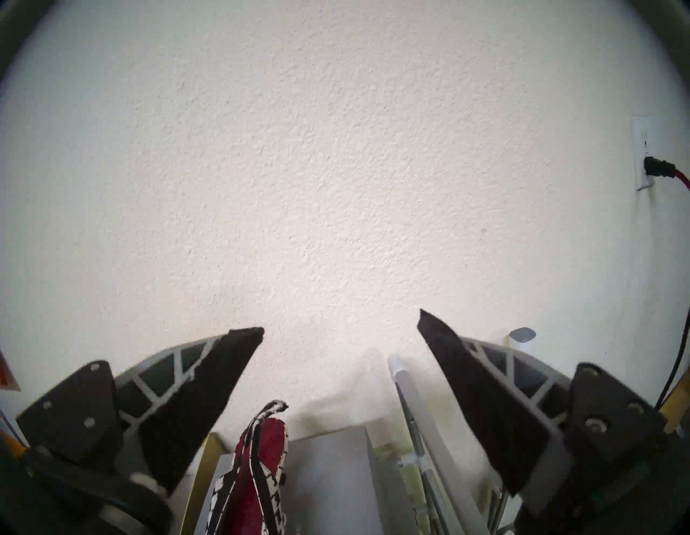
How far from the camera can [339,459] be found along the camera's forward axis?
24.4cm

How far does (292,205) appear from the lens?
26.0 centimetres

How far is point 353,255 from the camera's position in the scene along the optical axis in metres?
0.28

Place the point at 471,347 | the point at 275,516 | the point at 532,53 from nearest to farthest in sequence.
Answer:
1. the point at 471,347
2. the point at 275,516
3. the point at 532,53

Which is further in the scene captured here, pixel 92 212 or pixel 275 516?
pixel 92 212

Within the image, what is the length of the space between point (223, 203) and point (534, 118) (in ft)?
1.15

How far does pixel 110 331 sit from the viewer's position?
277 mm

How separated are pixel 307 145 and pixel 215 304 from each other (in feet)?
0.63

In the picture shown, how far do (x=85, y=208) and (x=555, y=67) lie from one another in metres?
0.56

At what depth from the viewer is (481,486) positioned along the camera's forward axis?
0.43 m

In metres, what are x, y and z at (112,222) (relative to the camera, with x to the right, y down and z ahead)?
(-0.243, -0.043, 0.244)

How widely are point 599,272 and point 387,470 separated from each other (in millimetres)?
415

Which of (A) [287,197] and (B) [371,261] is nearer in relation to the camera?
(A) [287,197]

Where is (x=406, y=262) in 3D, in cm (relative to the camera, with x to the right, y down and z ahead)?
(7.2, -0.1, 28.8)

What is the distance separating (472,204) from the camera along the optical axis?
27.7 centimetres

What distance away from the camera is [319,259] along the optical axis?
277 millimetres

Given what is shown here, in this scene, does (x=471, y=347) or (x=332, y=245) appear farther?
(x=332, y=245)

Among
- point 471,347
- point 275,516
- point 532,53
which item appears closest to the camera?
point 471,347

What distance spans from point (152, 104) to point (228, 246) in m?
0.16

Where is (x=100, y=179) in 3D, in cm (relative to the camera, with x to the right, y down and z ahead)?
(-25.2, -8.7, 23.1)

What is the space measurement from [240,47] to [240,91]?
43mm

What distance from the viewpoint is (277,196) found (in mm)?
256

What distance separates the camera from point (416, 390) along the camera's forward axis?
0.22m
